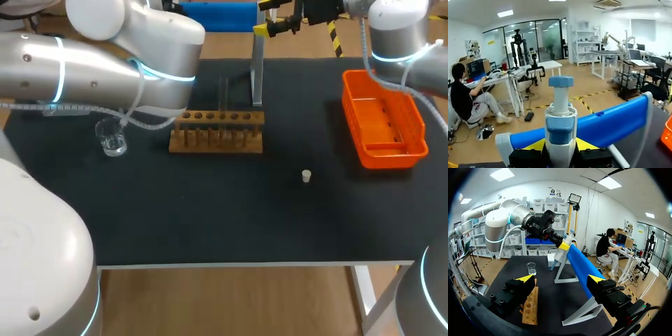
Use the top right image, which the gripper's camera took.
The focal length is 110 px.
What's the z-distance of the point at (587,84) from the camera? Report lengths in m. 2.76 meters
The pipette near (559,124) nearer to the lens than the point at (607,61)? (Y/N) Y
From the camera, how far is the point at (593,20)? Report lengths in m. 4.24 meters
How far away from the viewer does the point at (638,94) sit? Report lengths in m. 2.04 meters
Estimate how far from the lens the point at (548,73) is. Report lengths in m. 3.92 meters
